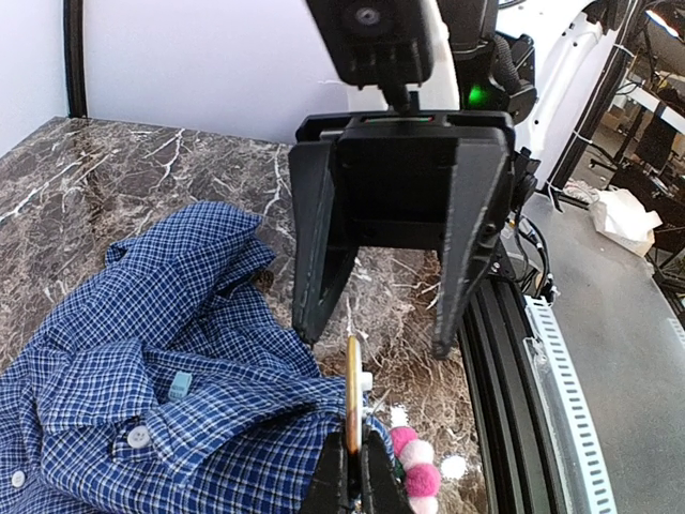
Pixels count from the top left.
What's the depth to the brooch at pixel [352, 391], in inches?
about 3.5 inches
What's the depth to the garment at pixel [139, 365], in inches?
about 7.6 inches
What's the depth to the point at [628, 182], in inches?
about 114.6 inches
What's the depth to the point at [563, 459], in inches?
about 10.6 inches
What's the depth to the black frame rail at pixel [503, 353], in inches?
about 14.1 inches
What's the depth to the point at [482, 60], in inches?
about 8.1 inches
